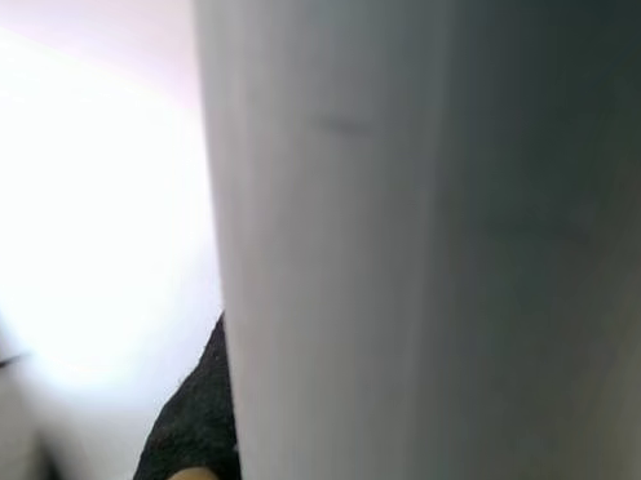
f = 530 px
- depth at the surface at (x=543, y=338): 4 cm
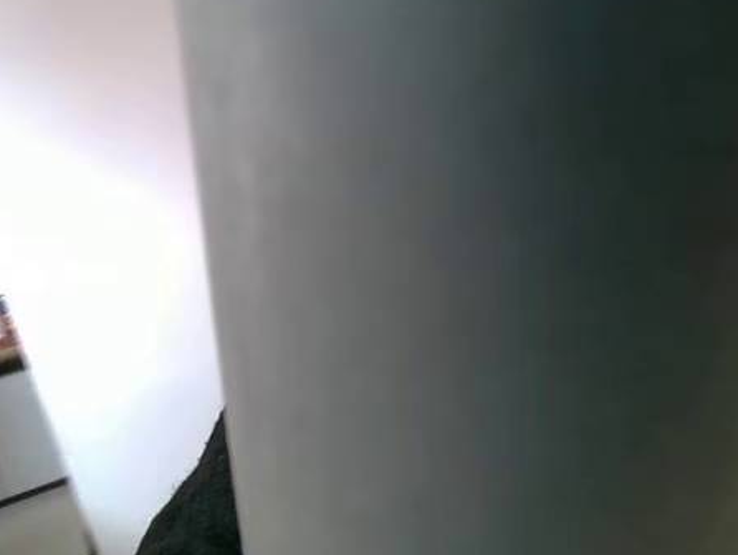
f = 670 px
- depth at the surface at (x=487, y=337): 5 cm
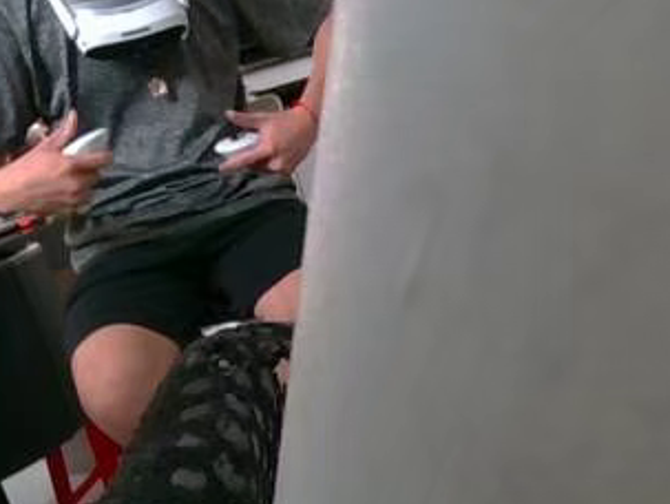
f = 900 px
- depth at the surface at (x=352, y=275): 6 cm
